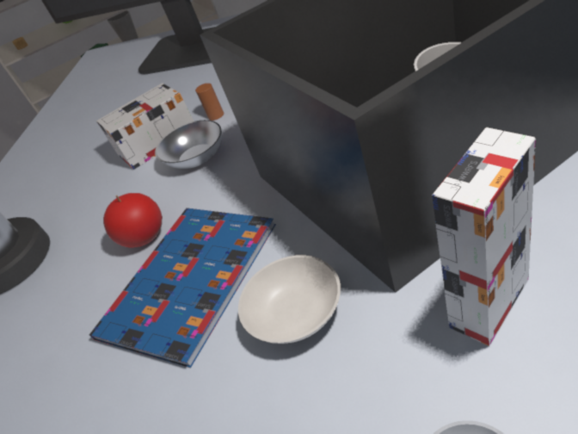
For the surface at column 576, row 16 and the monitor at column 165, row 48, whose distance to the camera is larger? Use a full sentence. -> Of the two, the surface at column 576, row 16 and the monitor at column 165, row 48, the farther is the monitor at column 165, row 48.
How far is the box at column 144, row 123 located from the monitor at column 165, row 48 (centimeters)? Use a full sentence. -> The actual distance between the box at column 144, row 123 and the monitor at column 165, row 48 is close to 42.7 centimeters.
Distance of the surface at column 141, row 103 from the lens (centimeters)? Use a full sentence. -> From where the picture was taken, the surface at column 141, row 103 is about 85.9 centimeters away.
